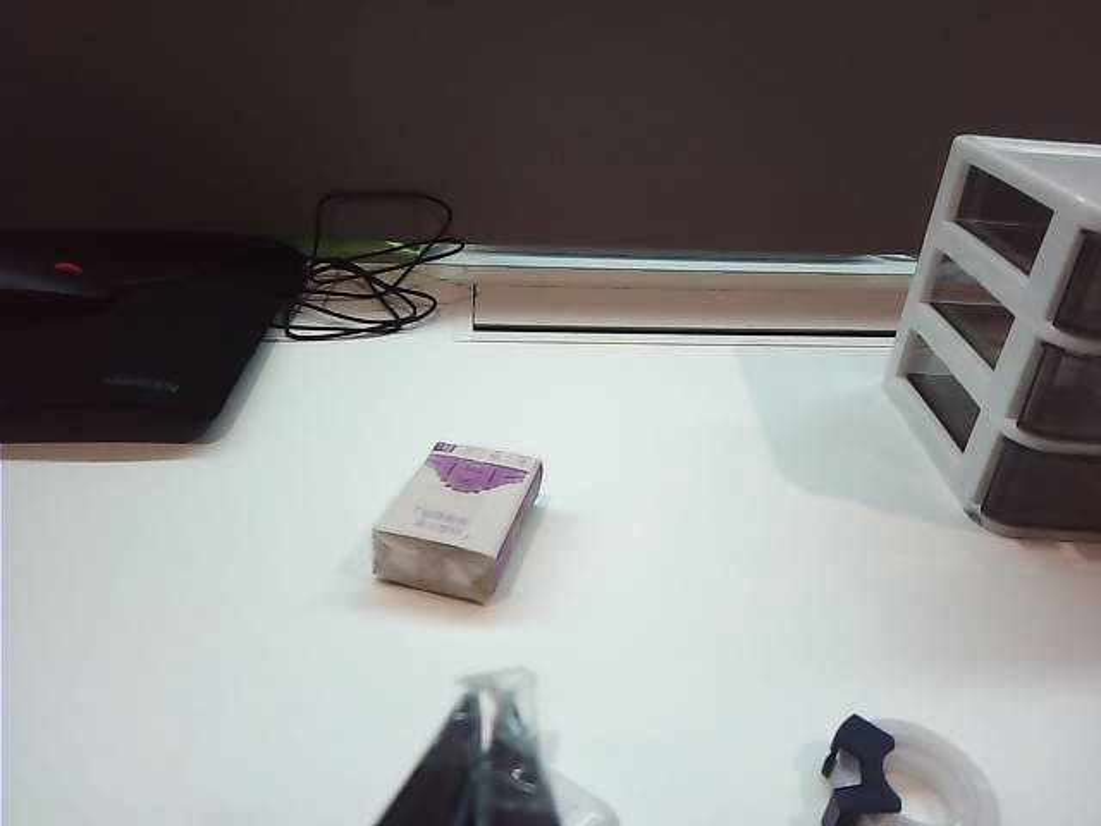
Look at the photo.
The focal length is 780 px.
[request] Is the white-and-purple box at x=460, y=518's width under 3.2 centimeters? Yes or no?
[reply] No.
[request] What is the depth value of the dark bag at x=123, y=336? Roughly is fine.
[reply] 46 centimeters.
